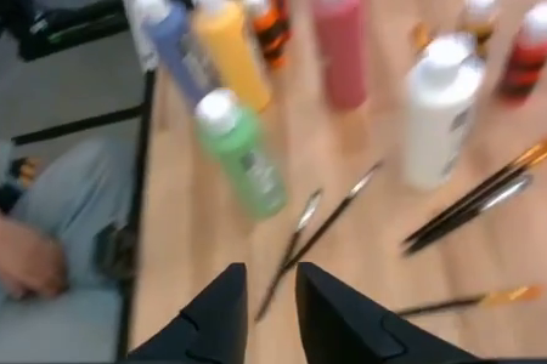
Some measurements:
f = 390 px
A person faces the camera. To push the small pink bottle at pixel column 337, row 62 toward the yellow-orange bottle at pixel column 221, row 28, which way should they slide it, their left or right?
1) left
2) right
2

With a dark bar growing down from the image's top, would the teal bottle at pixel column 226, row 120 stay uncovered longer than the yellow-orange bottle at pixel column 221, row 28?
1) yes
2) no
1

Ranking the objects by how close they appear to the image's bottom edge, closest first, does the teal bottle at pixel column 226, row 120 rank above the yellow-orange bottle at pixel column 221, row 28?
1) no
2) yes
2

When the small pink bottle at pixel column 337, row 62 is pulled away from the yellow-orange bottle at pixel column 221, row 28, which side of the small pink bottle at pixel column 337, row 62 goes first, left or right?
1) left
2) right
2

